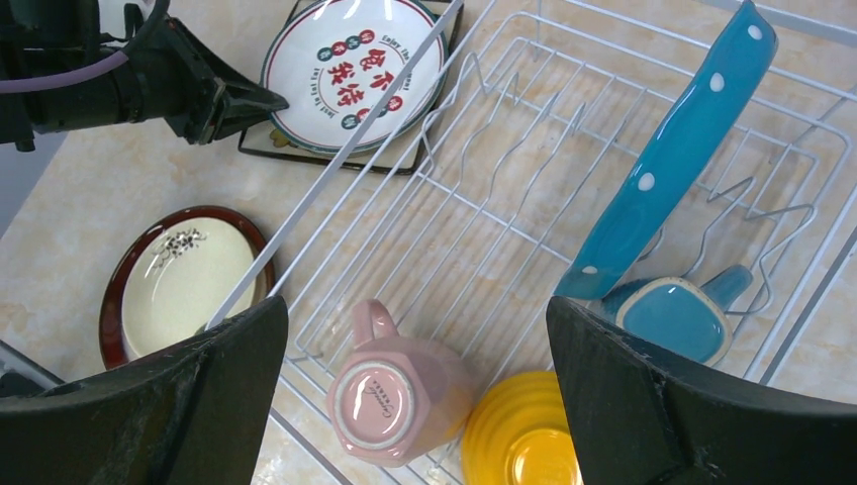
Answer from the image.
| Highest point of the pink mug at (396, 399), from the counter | 5.4 inches |
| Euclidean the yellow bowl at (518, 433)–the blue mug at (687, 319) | 4.9 inches |
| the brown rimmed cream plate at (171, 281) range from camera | 17.6 inches |
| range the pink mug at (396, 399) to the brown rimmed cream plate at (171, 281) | 12.8 inches |
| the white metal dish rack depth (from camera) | 16.6 inches |
